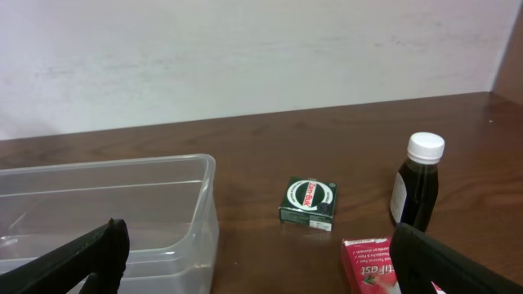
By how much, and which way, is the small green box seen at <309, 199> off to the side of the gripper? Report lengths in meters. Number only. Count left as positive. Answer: -0.059
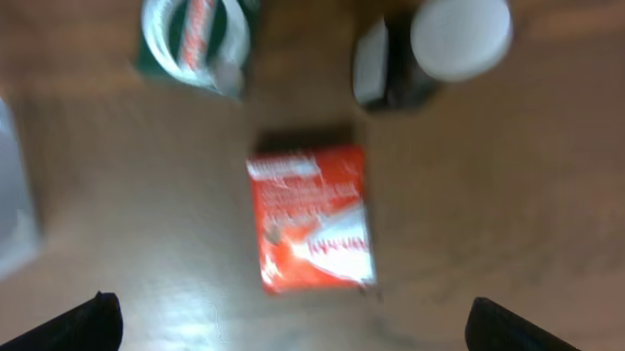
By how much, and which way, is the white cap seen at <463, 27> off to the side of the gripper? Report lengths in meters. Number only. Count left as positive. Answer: -0.061
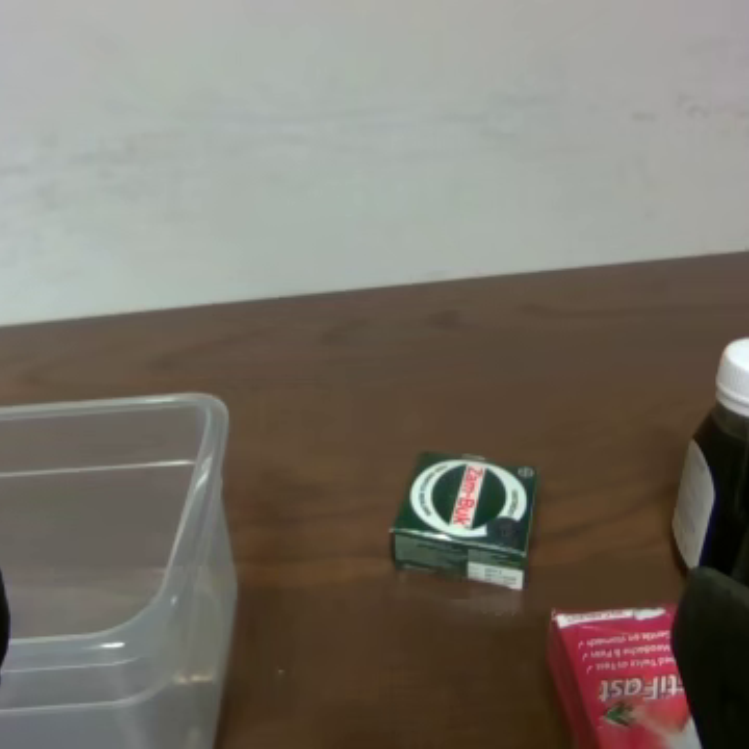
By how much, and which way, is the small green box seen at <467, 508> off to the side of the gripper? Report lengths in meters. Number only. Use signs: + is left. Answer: -0.060
